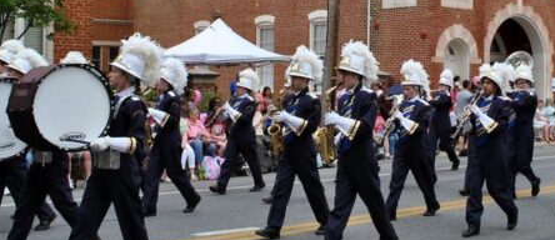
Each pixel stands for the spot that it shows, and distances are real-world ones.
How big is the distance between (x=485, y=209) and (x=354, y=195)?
3.77 meters

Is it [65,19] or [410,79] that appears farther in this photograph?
[65,19]

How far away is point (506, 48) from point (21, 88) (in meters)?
25.8

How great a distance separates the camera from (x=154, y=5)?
36908 millimetres

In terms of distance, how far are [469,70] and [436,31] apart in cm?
195

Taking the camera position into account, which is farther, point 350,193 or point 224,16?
point 224,16

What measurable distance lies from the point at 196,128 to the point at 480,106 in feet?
26.0

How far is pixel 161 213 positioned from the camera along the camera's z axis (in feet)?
37.2

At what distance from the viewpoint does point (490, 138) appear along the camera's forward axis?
31.1ft

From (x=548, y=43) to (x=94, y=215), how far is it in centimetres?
2465

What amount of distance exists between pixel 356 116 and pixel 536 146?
678 inches

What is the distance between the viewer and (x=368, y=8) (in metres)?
26.6

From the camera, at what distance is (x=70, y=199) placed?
8558mm

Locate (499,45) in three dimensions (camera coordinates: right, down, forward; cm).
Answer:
(797, -268, 3020)

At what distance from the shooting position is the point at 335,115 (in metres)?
8.09

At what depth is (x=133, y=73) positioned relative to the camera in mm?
7236

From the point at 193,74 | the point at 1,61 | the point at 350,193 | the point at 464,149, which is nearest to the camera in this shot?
the point at 350,193

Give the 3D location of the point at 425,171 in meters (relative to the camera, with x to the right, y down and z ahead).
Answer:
(1.86, 0.65, 10.59)

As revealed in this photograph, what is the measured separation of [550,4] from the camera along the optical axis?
29056 mm

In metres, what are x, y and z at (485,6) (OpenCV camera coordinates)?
(6.62, -3.61, 26.77)

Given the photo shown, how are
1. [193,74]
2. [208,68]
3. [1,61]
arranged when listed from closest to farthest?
[1,61] → [193,74] → [208,68]

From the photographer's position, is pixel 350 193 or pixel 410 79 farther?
pixel 410 79

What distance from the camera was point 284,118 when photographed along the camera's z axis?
8.52m
